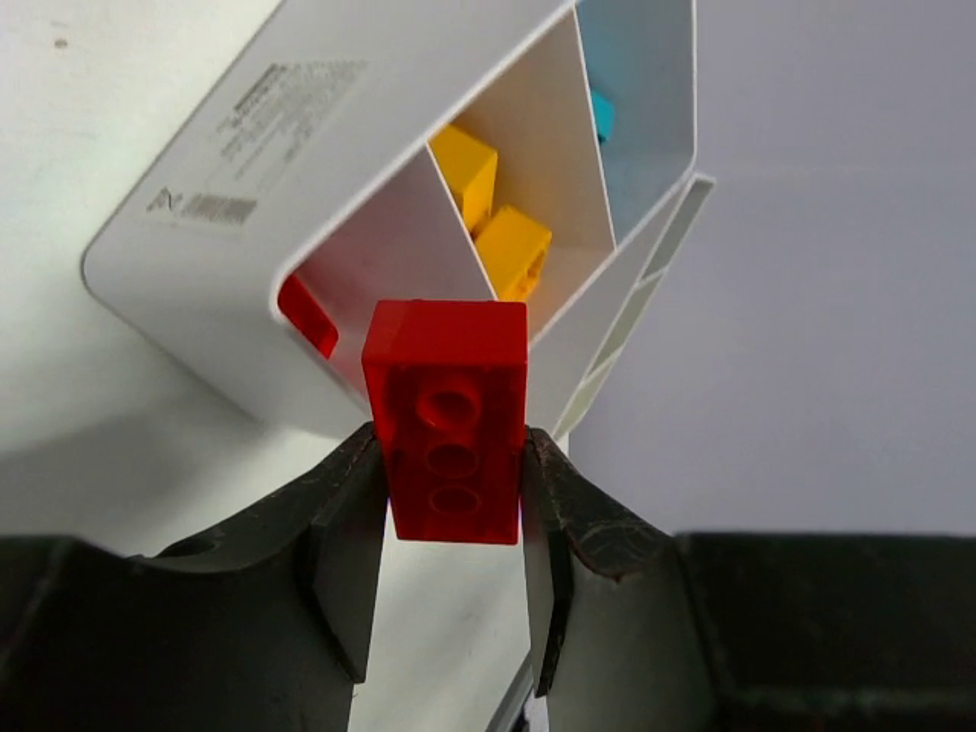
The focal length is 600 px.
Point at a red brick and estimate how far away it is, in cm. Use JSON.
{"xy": [446, 420], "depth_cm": 12.4}
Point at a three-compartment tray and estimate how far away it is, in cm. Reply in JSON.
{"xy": [200, 229], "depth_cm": 14.6}
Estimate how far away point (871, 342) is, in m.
0.53
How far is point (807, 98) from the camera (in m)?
0.50
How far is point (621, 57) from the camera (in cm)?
20.6
